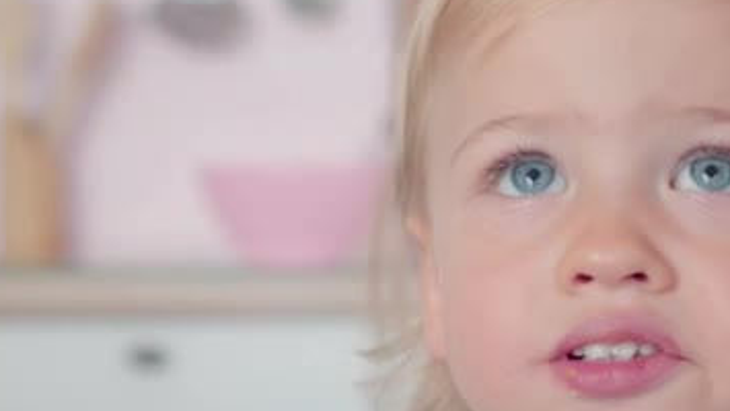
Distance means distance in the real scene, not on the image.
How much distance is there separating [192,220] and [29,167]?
0.92 ft

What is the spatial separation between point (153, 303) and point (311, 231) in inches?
11.3

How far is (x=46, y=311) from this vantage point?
2.04 meters

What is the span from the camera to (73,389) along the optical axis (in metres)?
2.06

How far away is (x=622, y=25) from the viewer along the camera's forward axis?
0.74m

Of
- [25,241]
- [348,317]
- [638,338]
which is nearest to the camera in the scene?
[638,338]

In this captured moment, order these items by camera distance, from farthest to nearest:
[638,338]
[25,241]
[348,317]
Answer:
1. [25,241]
2. [348,317]
3. [638,338]

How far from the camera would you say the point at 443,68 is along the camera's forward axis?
32.6 inches

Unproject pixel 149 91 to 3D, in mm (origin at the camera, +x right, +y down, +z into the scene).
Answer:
(-334, -177, 2614)

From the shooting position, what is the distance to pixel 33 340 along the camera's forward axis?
6.76 ft

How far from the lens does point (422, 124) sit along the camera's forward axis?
854mm

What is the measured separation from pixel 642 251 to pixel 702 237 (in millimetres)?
34

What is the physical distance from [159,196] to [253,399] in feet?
2.16

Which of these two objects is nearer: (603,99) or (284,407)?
(603,99)

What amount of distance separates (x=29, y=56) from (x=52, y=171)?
230 millimetres

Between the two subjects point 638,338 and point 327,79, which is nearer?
point 638,338

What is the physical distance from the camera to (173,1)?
8.49ft

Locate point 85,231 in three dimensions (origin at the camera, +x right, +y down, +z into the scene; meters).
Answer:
(-0.44, 0.04, 2.63)

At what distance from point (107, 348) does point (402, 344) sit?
1.09 metres

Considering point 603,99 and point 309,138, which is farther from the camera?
point 309,138

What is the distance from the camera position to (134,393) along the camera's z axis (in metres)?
2.06

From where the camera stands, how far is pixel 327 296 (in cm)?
198

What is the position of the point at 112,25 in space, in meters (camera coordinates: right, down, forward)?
(-0.39, -0.28, 2.61)
